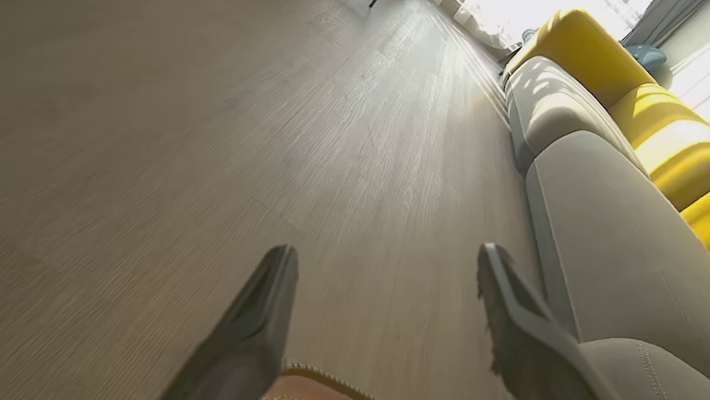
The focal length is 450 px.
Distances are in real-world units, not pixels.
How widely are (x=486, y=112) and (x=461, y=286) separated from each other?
148.7cm

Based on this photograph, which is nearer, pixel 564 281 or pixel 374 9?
pixel 564 281

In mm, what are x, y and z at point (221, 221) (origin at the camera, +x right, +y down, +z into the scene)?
(-219, 35, 763)

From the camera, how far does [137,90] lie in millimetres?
863

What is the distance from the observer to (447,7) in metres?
3.679

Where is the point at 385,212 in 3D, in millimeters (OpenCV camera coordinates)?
(72, 29, 1079)

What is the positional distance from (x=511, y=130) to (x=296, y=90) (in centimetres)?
148.0

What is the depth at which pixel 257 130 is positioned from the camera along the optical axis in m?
0.996

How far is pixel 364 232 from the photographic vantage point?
0.972 metres

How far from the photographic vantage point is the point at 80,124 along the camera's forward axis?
73.5cm

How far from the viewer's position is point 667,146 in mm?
1984

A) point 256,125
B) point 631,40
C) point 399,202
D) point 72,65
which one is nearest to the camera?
point 72,65

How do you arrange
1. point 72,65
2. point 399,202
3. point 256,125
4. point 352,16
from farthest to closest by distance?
point 352,16 > point 399,202 > point 256,125 > point 72,65

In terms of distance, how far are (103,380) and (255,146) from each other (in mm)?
547

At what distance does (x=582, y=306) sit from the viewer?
1036 mm

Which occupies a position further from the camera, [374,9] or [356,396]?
[374,9]

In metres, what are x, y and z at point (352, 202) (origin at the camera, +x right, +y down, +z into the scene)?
(-0.006, 0.006, 1.015)

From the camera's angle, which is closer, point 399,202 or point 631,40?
point 399,202

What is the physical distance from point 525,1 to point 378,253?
3393mm

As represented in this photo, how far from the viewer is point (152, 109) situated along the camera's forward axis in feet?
2.791

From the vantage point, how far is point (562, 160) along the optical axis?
158.5 centimetres

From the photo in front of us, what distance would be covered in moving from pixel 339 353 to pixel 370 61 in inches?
50.63

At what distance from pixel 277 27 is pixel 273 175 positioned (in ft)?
2.313
